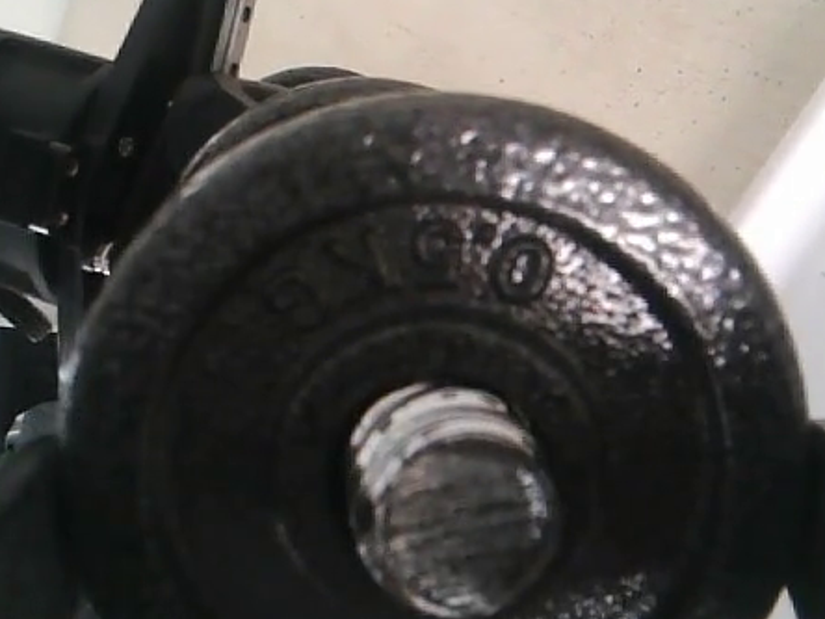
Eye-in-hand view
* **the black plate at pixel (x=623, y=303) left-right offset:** Right: 1.9 cm
